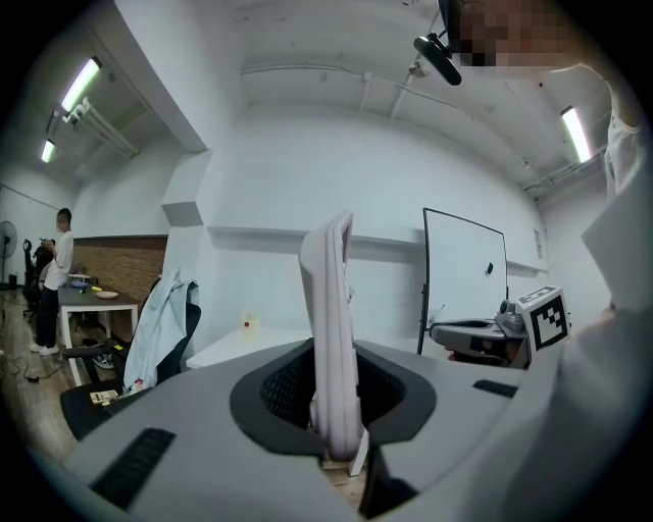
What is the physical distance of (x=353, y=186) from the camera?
116.4cm

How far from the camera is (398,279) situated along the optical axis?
4.072 ft

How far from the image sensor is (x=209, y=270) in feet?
3.58

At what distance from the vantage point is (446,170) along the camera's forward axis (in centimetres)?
131.1

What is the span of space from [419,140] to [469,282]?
5.330 feet

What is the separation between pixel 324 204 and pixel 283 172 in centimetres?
45.2

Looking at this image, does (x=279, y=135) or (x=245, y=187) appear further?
(x=279, y=135)

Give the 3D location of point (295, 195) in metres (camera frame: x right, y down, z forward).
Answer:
(-0.240, -0.509, 1.110)

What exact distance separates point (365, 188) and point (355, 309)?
99.3 centimetres

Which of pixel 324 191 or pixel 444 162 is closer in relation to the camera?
pixel 324 191

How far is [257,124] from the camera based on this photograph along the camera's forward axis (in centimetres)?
119.3

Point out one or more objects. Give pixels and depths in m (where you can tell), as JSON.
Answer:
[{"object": "pale pink plastic calculator", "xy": [332, 305]}, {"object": "black-framed whiteboard", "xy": [464, 281], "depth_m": 0.964}]

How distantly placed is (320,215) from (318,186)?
0.853 ft

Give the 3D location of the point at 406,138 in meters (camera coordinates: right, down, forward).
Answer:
(0.886, -1.374, 1.321)

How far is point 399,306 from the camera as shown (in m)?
1.21

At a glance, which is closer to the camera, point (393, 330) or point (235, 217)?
point (235, 217)

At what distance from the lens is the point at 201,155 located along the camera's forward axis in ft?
3.02

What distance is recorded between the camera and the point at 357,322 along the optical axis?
1.18 meters
